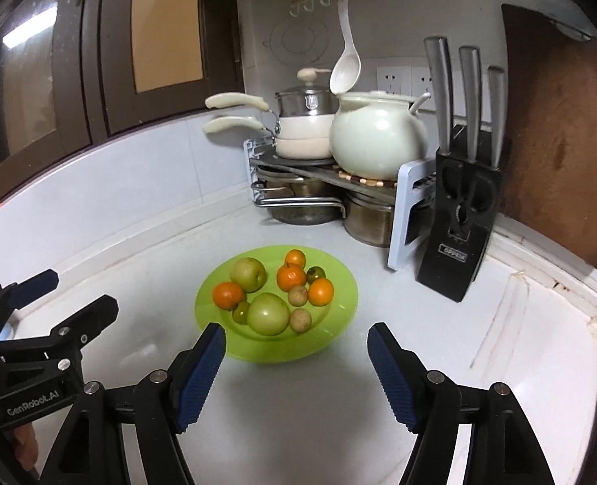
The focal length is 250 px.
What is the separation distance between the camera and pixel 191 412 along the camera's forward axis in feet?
0.217

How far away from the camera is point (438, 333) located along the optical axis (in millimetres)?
263

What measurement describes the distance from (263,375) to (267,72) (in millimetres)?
606

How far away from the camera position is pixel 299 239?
18.59 inches

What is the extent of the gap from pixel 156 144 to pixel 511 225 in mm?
707

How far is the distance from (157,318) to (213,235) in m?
0.232

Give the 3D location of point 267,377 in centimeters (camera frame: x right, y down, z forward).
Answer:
(-3.2, 14.2, 23.8)

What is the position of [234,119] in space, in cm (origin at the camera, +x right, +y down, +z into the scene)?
(-12.8, -25.1, 45.6)

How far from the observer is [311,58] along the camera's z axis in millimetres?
449

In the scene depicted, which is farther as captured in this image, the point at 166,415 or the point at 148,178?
the point at 148,178

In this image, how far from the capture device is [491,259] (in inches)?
14.62

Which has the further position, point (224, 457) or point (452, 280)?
point (452, 280)

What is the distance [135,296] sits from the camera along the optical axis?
35.6cm

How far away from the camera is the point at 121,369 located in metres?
0.234

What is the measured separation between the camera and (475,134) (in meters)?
0.190

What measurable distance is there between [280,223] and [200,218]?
19.0 cm

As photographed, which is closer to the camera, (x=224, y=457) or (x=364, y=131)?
(x=224, y=457)

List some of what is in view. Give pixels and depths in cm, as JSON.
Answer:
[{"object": "fruits", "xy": [268, 315], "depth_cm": 26.6}, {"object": "green plate", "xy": [334, 324], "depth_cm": 27.7}, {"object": "tabletop", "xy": [293, 426], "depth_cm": 18.9}]
